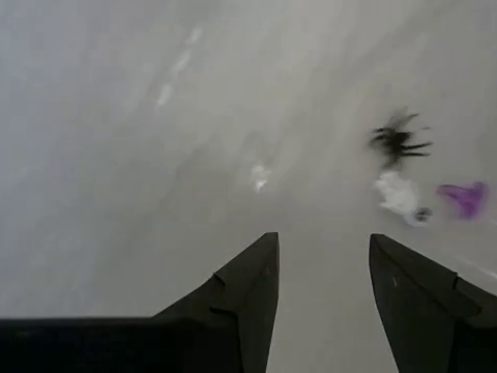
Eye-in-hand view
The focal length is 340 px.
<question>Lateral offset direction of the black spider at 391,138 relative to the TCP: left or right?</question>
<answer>Right.</answer>
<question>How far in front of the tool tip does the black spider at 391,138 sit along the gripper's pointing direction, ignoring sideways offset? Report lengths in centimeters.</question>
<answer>About 8.3 cm.</answer>
